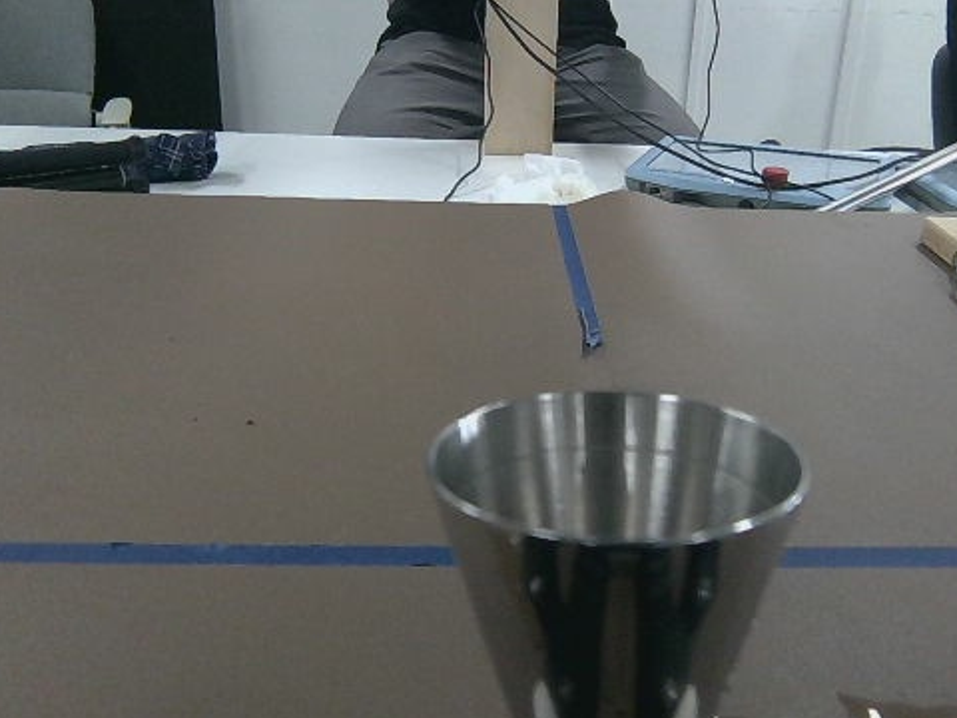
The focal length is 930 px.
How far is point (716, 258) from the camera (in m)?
0.575
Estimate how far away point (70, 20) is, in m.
2.149
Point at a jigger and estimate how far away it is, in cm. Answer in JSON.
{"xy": [619, 523], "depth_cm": 19.0}
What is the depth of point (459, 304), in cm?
49.1
